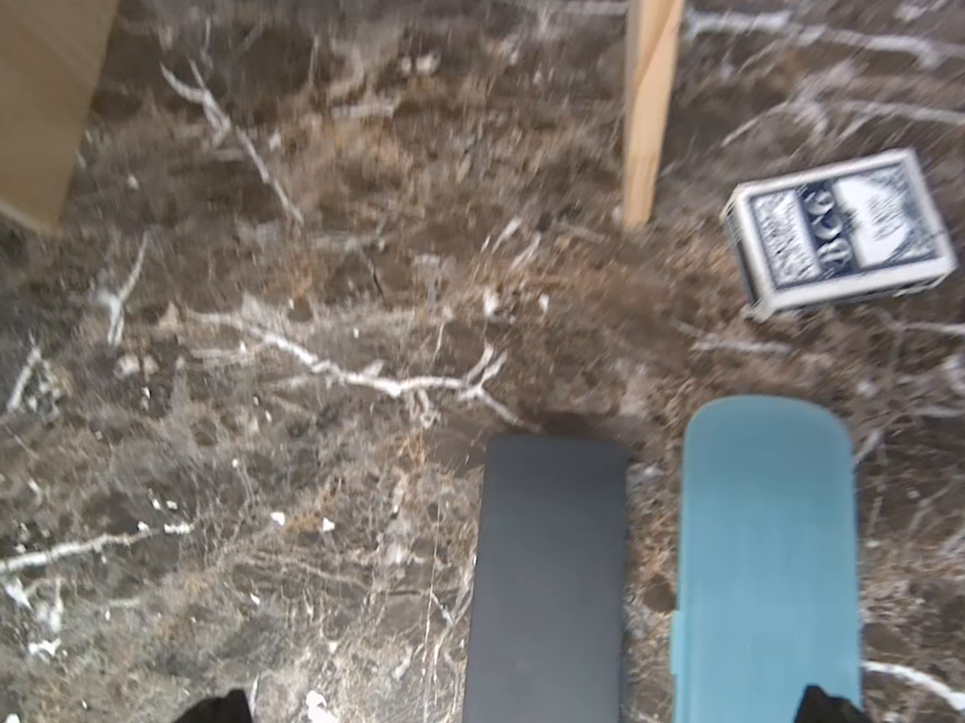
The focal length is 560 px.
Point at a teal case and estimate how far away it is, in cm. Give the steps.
Position in the image: (765, 619)
Opposite edges: (672, 640), (859, 642)
Span in the image = √((859 − 672)² + (642 − 640)²) = 187 px
Real span ≈ 7.9 cm
Depth = focal length × real span / span in the image = 560 × 7.9 / 187 = 23.7 cm
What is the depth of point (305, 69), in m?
0.379
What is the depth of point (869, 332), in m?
0.288
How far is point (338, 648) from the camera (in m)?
0.284
